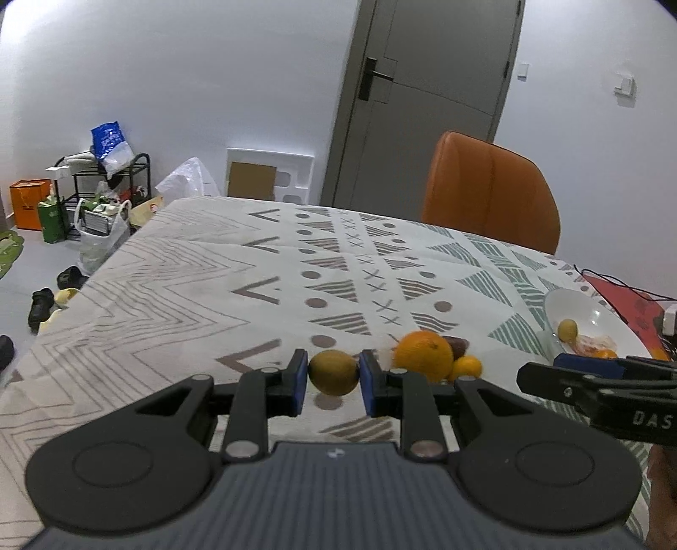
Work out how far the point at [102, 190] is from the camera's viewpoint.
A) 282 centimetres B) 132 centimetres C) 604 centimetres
B) 132 centimetres

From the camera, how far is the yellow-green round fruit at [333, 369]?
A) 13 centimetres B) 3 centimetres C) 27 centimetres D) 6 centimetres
A) 13 centimetres

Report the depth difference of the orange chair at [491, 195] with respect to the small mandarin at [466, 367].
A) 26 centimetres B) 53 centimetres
B) 53 centimetres

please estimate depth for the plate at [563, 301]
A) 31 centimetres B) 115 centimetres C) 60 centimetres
A) 31 centimetres

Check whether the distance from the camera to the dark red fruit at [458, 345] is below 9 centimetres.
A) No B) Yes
A) No

